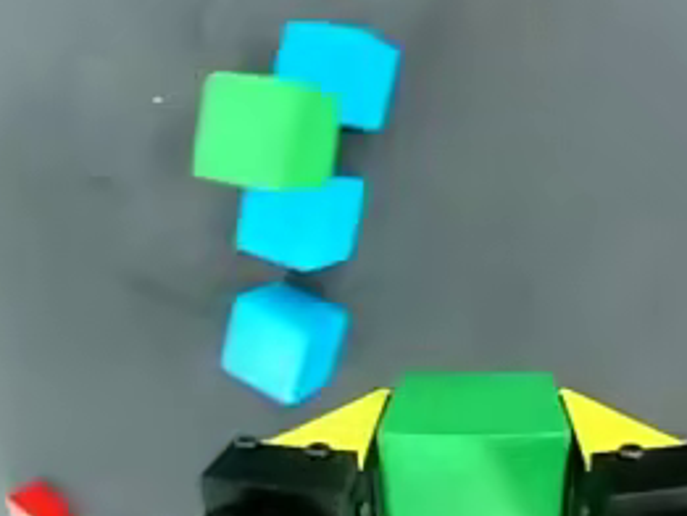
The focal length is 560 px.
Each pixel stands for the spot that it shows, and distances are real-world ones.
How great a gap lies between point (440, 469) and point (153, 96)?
207 millimetres

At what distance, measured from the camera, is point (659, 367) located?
0.164 metres

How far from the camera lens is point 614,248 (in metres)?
0.166

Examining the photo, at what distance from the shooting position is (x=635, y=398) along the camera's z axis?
16.9 centimetres

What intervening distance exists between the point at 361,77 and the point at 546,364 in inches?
4.50

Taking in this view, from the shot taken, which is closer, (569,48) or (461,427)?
(461,427)

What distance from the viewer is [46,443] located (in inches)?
11.92

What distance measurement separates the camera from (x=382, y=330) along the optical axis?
20.1 centimetres

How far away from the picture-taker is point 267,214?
179mm

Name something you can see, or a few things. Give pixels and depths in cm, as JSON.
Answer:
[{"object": "green cube", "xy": [472, 469], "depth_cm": 8.1}]

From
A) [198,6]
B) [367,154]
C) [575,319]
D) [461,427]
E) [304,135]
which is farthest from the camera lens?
[198,6]

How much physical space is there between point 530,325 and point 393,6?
0.404ft

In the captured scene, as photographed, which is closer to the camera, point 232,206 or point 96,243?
point 232,206

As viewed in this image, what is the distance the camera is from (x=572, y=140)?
166mm

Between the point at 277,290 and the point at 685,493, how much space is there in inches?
6.21

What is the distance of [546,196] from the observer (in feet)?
0.565

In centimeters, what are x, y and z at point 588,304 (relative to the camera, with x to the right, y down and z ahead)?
(8.0, 1.7, 17.1)

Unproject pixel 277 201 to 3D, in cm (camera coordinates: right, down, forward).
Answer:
(-2.1, -1.8, 17.7)
